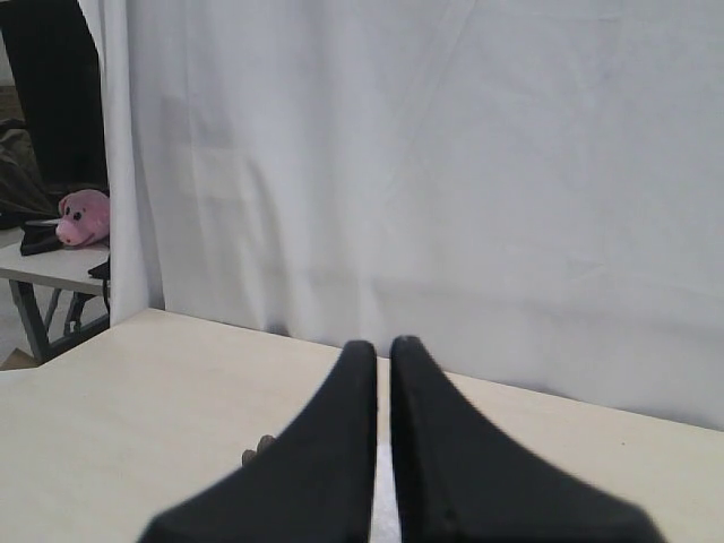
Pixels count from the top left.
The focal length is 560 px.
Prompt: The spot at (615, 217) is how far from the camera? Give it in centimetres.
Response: Maybe 60.8 cm.

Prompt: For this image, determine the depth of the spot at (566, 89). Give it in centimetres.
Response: The camera is 59.5 cm from the spot at (566, 89).

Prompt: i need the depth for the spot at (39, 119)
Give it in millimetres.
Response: The depth is 1089 mm.

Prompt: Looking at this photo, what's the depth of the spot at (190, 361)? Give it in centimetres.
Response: Maybe 81.1 cm.

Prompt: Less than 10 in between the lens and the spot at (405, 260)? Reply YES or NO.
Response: NO.

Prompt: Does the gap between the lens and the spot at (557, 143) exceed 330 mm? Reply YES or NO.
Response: YES.

